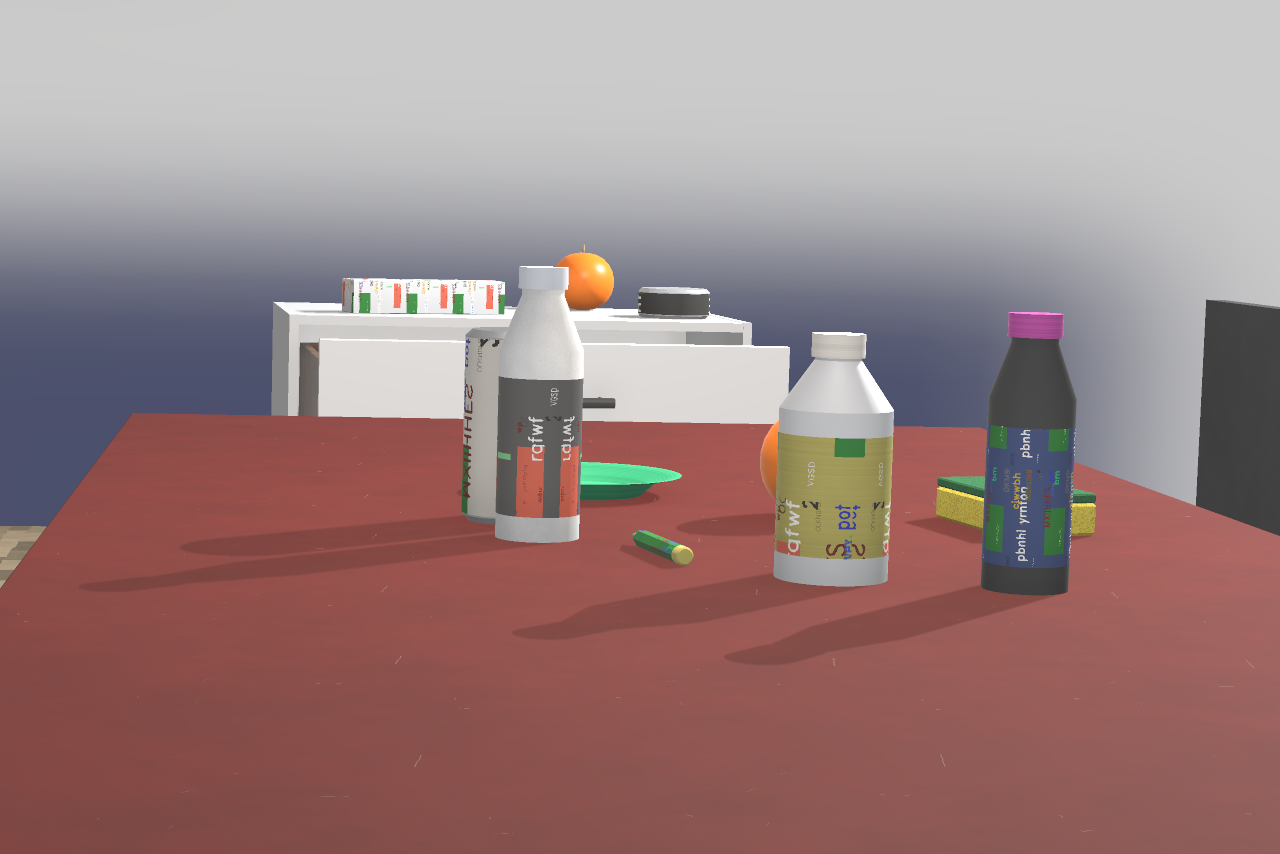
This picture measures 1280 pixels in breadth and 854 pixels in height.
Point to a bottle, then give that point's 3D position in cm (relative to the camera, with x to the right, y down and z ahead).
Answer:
(540, 414), at (-5.9, -0.7, 149.7)

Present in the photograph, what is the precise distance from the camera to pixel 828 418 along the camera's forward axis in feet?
4.468

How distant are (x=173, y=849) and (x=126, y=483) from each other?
3.191 feet

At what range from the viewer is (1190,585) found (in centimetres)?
141.1

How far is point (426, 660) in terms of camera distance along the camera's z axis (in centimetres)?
112.0

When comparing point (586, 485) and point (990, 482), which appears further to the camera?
point (586, 485)

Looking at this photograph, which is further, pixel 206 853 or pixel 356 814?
pixel 356 814

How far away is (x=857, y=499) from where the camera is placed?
4.485 ft

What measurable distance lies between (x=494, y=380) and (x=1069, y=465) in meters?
0.388

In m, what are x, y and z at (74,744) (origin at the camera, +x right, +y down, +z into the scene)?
(-0.211, 0.118, 0.934)

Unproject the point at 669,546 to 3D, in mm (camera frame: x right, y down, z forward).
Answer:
(17, 69, 1442)

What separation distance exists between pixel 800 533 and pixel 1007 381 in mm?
140

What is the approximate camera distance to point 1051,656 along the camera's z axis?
1176 mm

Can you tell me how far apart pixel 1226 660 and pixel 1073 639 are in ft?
0.258

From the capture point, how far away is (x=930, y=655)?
3.836 ft

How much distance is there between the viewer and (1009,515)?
53.46 inches

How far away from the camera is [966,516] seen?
1.639 meters

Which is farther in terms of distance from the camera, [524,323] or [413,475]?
[413,475]
